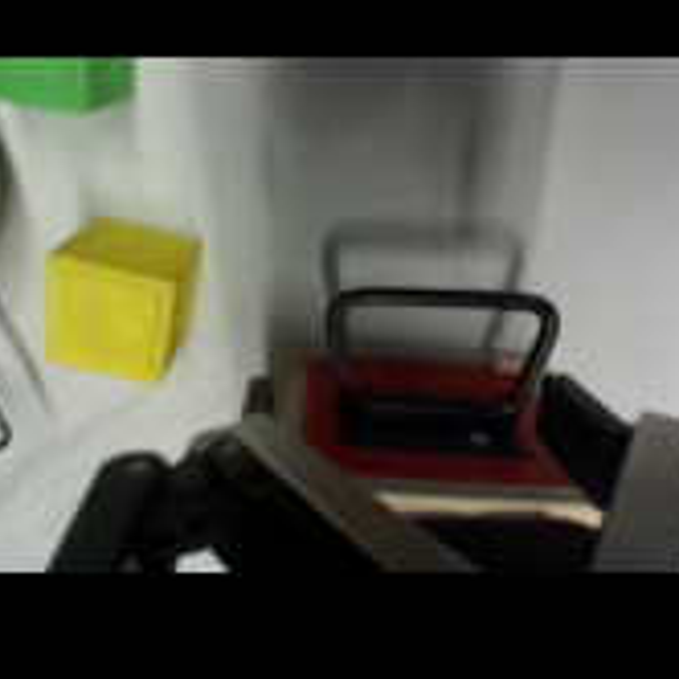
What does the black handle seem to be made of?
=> Metal, it seems
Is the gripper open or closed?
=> Open, fingers spread apart
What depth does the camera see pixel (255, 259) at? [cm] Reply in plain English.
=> It's about 26.3 cm away.
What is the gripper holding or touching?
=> It seems to be gripping the sides of a red-topped object with a black handle.
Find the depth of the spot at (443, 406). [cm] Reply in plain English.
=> That's 24.9 cm.
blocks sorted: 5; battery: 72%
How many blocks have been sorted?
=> 5 blocks
